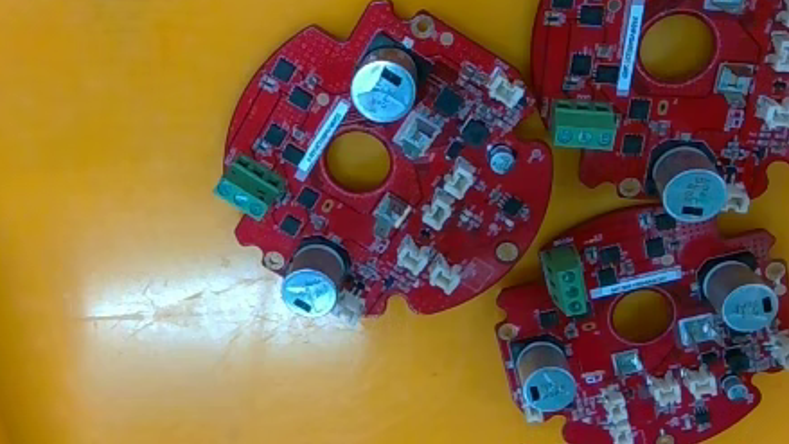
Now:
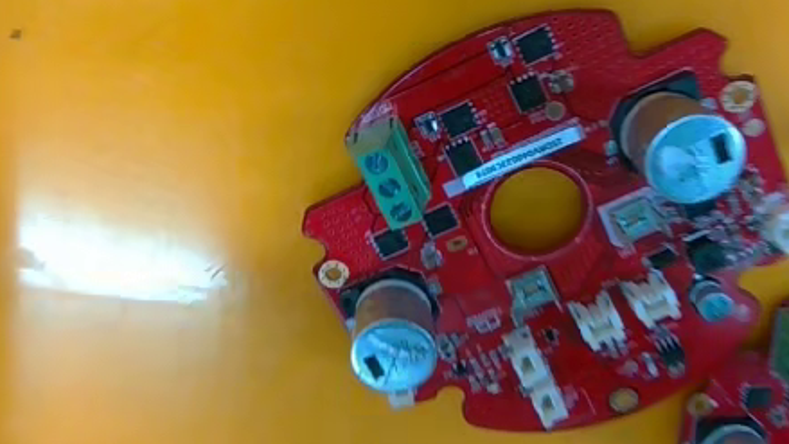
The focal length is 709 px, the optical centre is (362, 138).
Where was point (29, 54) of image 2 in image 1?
out of view
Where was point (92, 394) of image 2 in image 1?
[97, 386]
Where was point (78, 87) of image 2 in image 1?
[28, 190]
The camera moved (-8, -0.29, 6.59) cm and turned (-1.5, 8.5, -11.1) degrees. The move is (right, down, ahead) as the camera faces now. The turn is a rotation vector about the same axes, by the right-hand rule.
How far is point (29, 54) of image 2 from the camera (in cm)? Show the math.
Match in image 1: out of view, so can't triangulate
Depth ≈ 12.8 cm
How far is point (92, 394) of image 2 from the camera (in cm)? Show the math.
Match in image 1: (97, 386)
Lens distortion: small
Corrected for the turn = (97, 386) rotated by (1.5, -8.5, 11.1) degrees = (-73, 314)
Shift in x = -73 - 92 = -165 px
Pixels from centre = -73 - 362 = -435 px
Depth = (focal length · move right - pixels from centre · move ahead) / shift = (709 · (-8) - (-435) · 6.59) / (-165) = (-5672 - (-2866.65)) / (-165) = -2805.35 / (-165) = 17.0 cm
